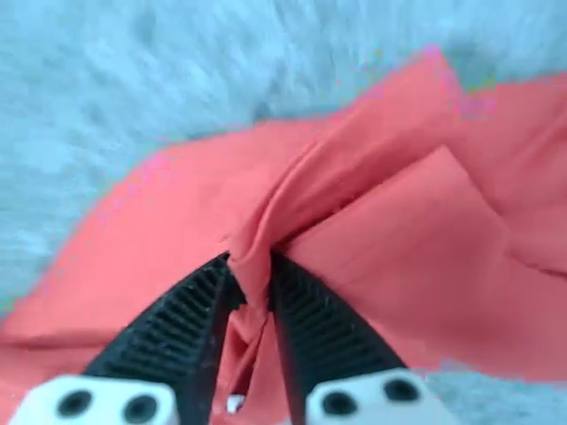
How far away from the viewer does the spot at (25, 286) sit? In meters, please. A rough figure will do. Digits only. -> 0.16
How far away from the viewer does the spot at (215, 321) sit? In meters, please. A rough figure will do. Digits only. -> 0.10
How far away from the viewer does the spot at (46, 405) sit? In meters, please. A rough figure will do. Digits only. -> 0.07
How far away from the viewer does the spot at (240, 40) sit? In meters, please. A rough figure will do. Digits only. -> 0.13
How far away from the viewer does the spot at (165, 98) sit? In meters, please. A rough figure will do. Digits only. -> 0.13
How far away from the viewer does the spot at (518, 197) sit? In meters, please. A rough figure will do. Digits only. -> 0.14
